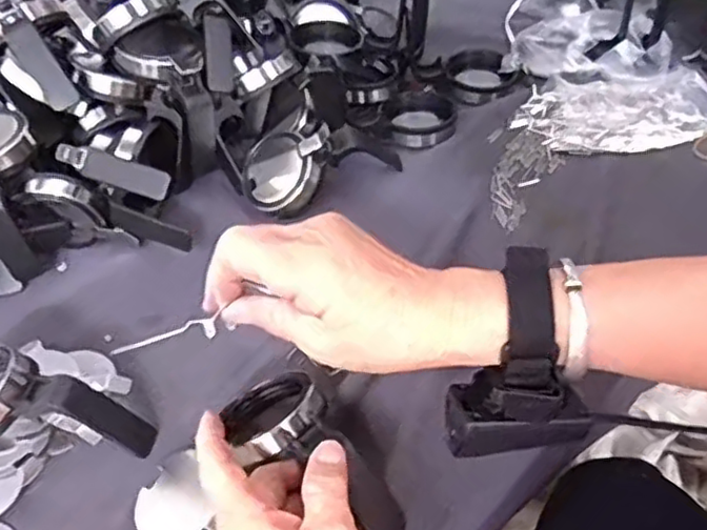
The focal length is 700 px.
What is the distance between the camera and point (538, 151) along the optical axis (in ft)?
2.02

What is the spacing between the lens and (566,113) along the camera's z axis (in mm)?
629

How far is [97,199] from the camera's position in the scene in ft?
1.87

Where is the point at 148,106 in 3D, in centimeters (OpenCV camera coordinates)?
(-16.3, -12.8, 59.6)

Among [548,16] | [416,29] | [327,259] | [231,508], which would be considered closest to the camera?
[327,259]

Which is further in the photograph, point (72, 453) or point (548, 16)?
point (548, 16)

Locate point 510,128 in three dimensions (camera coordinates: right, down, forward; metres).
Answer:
(0.148, -0.127, 0.645)

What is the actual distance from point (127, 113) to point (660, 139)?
0.46 meters

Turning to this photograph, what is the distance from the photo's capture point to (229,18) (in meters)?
0.61

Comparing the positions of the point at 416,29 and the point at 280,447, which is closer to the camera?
the point at 280,447

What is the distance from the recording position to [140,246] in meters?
0.59

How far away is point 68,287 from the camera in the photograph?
1.881 ft

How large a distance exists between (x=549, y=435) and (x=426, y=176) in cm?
32.3

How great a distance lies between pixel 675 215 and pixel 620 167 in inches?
2.57

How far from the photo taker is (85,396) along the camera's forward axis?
439mm

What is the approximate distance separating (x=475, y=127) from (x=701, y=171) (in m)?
0.21

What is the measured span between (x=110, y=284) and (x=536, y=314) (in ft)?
1.19

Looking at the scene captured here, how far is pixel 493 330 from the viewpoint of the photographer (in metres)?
0.33

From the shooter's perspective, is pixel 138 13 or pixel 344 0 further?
pixel 344 0

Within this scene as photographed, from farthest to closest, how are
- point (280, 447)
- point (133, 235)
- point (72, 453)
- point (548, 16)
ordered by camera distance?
point (548, 16)
point (133, 235)
point (72, 453)
point (280, 447)

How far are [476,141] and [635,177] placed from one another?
0.15m

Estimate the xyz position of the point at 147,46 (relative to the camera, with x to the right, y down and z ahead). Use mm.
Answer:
(-167, -180, 608)

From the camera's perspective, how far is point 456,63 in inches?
27.34
